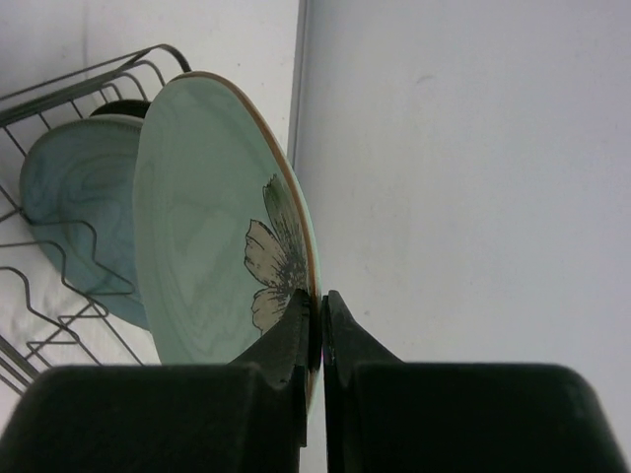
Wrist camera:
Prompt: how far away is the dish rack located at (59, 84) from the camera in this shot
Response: ~13.9 in

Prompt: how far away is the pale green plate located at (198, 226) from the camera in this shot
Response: ~7.7 in

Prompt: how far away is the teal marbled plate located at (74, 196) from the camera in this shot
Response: ~11.7 in

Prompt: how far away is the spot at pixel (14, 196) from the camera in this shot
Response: ~13.0 in

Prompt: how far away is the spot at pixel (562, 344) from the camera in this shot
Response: ~20.7 in

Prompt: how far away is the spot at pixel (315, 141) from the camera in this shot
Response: ~27.8 in

